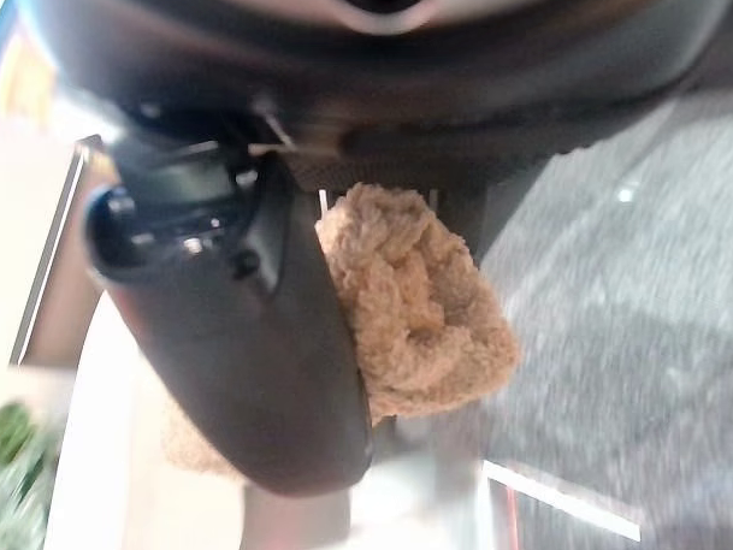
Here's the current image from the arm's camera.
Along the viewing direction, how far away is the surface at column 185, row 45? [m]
0.041 m.

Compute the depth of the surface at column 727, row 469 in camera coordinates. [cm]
13.7 cm.

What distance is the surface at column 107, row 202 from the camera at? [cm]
5.9 cm.

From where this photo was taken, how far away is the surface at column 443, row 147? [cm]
7.5 cm.

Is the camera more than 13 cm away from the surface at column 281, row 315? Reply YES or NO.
NO.

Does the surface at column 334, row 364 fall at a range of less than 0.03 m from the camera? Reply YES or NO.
NO.

